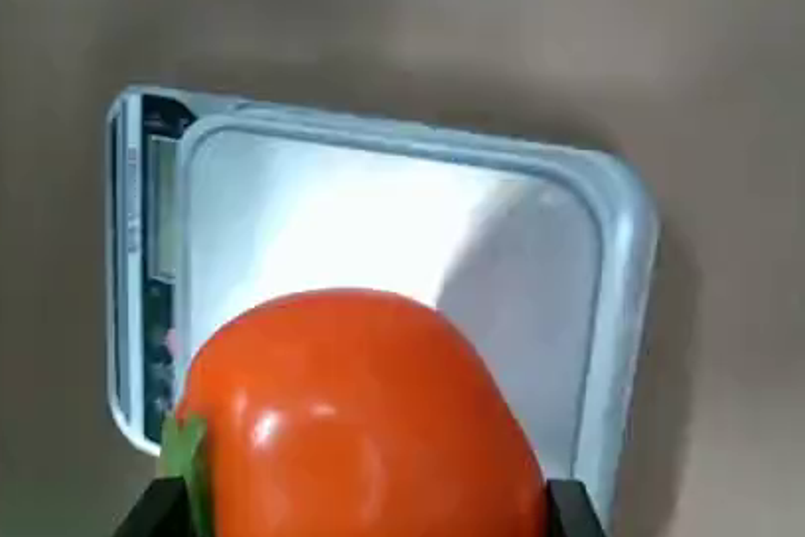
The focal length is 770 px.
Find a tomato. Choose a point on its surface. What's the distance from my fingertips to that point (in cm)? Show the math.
Where the fingertips would meet: at (373, 500), depth ≈ 15.6 cm
Tomato: at (379, 484), depth ≈ 11.9 cm
Forward = object depth − fingertip depth = 11.9 − 15.6 = -3.7 cm
Right of the fingertips ≈ 0.3 cm
Down from the fingertips ≈ -1.5 cm
Distance = √(forward² + right² + down²) = √((-3.7)² + 0.3² + (-1.5)²) = 4.0 cm
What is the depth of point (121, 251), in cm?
28.1
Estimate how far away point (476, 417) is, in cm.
13.0
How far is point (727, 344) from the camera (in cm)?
21.3
